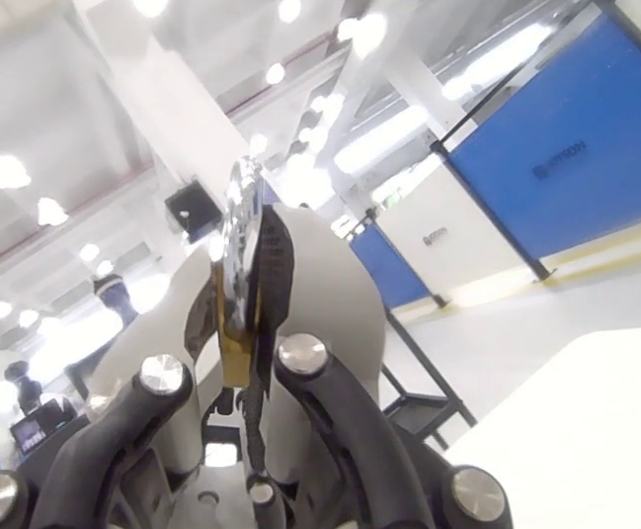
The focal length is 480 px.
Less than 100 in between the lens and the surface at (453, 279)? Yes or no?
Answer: No.
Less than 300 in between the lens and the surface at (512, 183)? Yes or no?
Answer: Yes.
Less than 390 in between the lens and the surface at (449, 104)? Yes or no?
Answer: Yes.
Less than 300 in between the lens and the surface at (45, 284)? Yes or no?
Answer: Yes.
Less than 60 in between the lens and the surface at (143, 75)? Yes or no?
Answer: No.
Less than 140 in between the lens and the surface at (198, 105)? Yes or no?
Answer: Yes.
